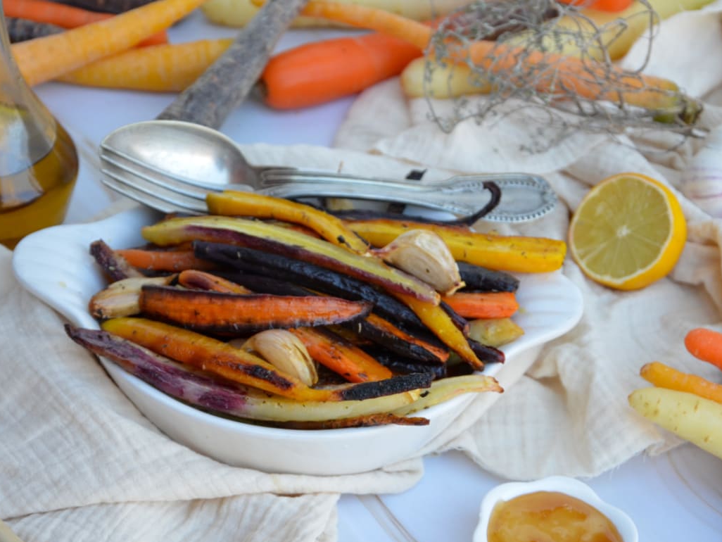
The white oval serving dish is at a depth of 55 cm.
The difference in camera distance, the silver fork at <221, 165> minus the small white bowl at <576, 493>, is 12 cm.
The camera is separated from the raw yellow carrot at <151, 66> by 85 cm.
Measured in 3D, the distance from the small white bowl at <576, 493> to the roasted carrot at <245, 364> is 15 cm.
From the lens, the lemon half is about 71 cm away.
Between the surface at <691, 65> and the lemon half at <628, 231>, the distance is 20 cm.
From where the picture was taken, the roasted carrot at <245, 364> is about 56 cm away.
